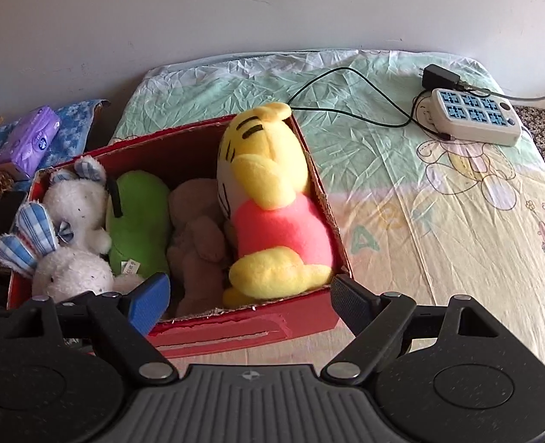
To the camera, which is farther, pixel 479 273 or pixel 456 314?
pixel 479 273

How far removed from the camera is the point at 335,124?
47.9cm

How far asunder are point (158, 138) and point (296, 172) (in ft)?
0.498

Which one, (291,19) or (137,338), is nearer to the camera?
(137,338)

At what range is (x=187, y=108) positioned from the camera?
531 millimetres

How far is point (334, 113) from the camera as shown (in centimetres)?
49.4

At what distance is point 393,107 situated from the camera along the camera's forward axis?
0.494 meters

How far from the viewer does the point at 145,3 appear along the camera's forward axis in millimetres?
495

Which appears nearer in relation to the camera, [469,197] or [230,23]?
[469,197]

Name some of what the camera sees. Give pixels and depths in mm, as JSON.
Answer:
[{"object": "green plush", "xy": [138, 212], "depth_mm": 288}, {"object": "red cardboard box", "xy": [294, 319], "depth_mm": 244}, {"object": "power strip", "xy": [475, 118], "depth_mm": 423}, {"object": "sheet", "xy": [445, 221], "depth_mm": 372}, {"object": "pink shirt", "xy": [273, 221], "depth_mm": 225}, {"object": "brown plush", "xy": [196, 237], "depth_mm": 284}]

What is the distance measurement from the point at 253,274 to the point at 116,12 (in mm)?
638

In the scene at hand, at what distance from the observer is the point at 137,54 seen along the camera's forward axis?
23.43 inches

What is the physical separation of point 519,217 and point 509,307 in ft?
0.459

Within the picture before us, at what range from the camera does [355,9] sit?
520mm

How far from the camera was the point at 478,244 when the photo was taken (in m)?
0.351

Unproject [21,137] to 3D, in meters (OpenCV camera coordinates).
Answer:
(-0.488, -0.155, 0.467)

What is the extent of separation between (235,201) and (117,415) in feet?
0.710

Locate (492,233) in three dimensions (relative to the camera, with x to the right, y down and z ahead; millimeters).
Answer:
(295, 21, 355)
